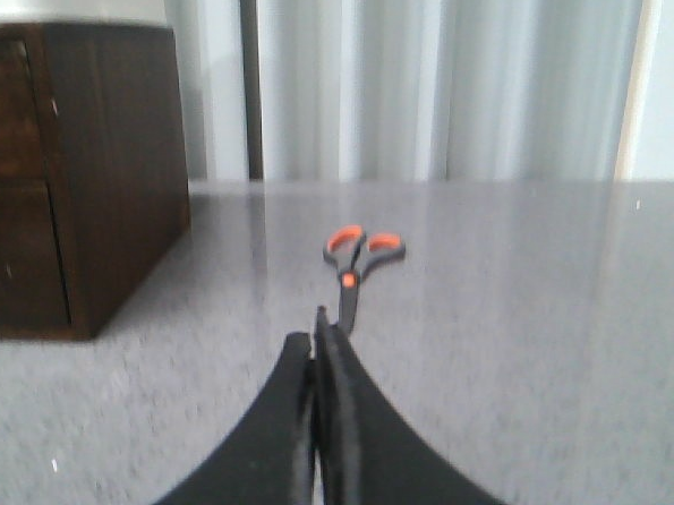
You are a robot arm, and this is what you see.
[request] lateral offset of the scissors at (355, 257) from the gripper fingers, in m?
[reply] 0.038 meters to the right
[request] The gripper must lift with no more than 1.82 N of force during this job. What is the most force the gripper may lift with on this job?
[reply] 1.82 N
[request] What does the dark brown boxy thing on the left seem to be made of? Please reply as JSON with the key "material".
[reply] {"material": "wood"}
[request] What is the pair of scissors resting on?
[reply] The scissors are resting on the speckled grey surface.
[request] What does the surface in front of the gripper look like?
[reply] It is a flat grey surface with a speckled pattern.
